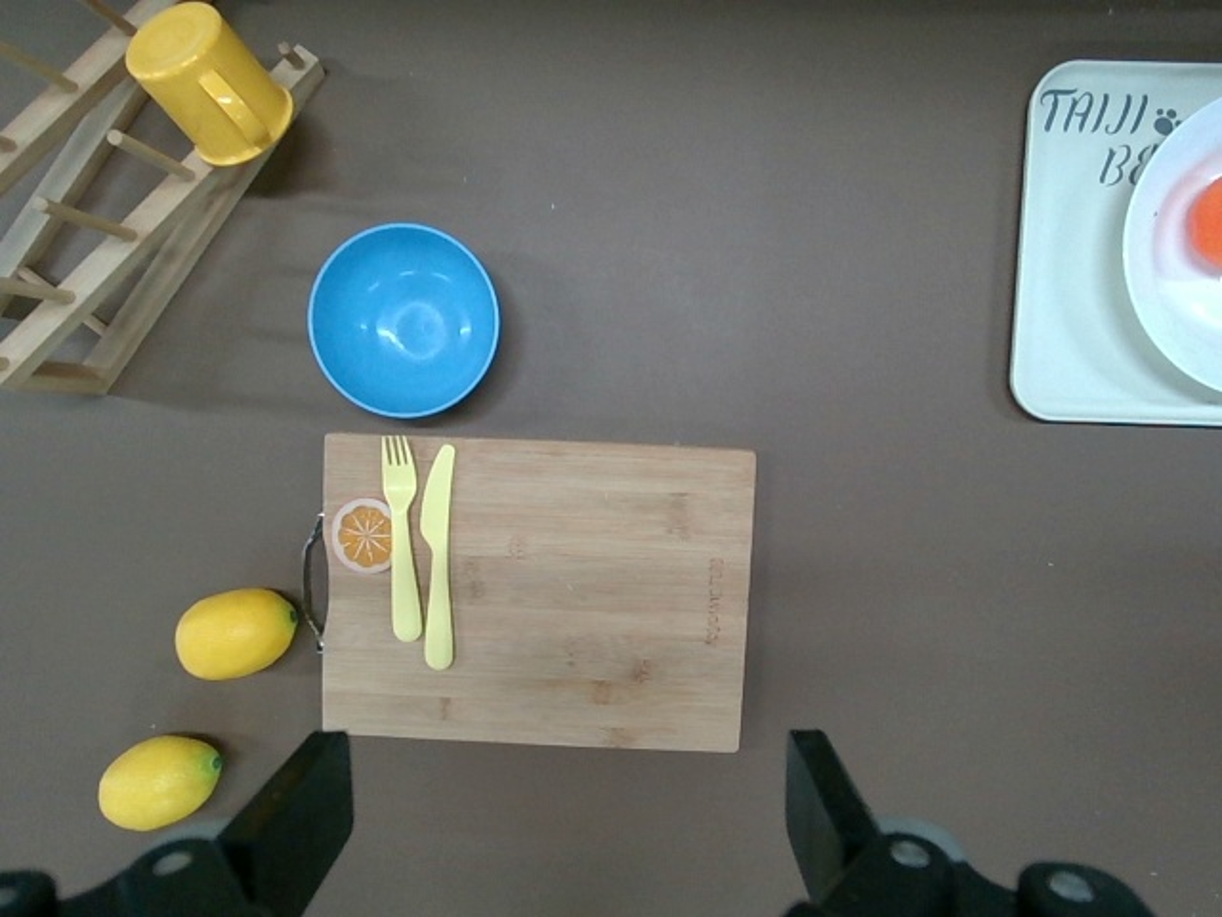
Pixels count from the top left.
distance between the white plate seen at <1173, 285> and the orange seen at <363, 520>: 25.4 inches
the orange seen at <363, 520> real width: 1.8 inches
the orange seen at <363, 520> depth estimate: 22.2 inches
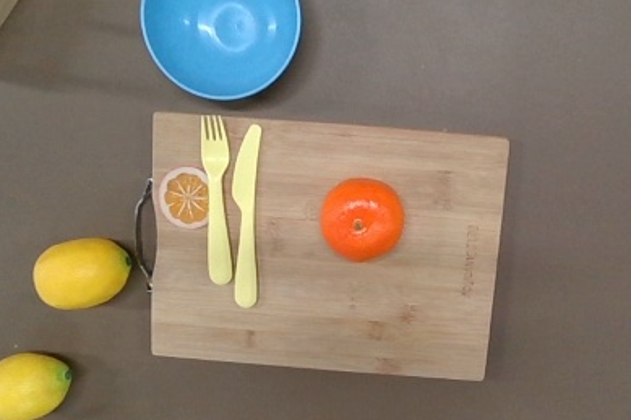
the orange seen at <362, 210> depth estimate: 21.1 inches
